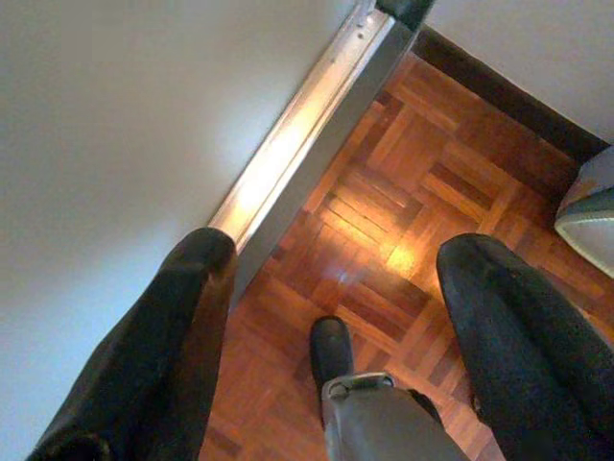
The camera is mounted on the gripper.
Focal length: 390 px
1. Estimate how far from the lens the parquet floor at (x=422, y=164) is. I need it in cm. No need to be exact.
About 68 cm
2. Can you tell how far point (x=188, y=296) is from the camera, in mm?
About 71 mm
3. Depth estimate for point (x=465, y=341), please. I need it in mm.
About 87 mm
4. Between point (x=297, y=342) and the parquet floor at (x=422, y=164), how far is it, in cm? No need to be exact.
About 37 cm
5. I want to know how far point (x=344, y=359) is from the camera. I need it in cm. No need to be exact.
About 61 cm
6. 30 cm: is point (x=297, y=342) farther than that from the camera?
Yes
